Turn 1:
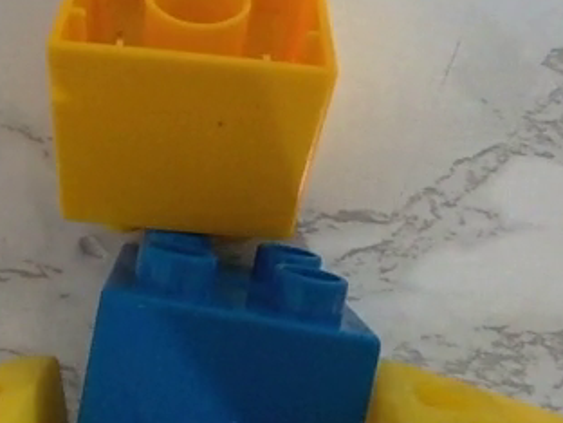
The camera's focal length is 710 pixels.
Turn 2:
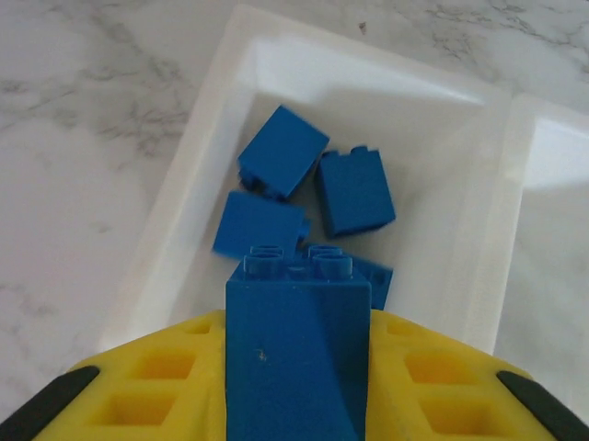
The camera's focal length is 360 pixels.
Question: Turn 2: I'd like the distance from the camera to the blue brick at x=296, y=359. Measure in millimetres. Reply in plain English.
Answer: The depth of the blue brick at x=296, y=359 is 77 millimeters.

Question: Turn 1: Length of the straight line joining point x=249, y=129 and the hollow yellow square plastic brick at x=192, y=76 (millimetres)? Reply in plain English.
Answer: As the crow flies, point x=249, y=129 to the hollow yellow square plastic brick at x=192, y=76 is 10 millimeters.

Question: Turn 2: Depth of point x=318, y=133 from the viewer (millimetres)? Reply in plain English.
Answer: The depth of point x=318, y=133 is 185 millimeters.

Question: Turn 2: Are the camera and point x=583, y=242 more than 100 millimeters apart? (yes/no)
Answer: Yes.

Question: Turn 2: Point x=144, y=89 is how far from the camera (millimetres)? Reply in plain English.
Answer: The depth at point x=144, y=89 is 220 millimeters.

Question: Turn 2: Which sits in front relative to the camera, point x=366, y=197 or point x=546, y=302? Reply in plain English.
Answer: Checking point x=366, y=197 against point x=546, y=302, the one with less depth is point x=366, y=197.

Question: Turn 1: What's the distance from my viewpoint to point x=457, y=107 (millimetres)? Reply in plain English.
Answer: Along the camera's viewing axis, point x=457, y=107 is 111 millimeters out.

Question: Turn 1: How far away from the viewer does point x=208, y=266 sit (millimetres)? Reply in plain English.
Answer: The depth of point x=208, y=266 is 81 millimeters.

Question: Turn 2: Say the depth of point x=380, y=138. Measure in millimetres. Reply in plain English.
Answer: The camera sees point x=380, y=138 at a depth of 195 millimeters.

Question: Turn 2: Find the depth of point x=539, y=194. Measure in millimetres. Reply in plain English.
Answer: The distance between the camera and point x=539, y=194 comes out to 202 millimeters.

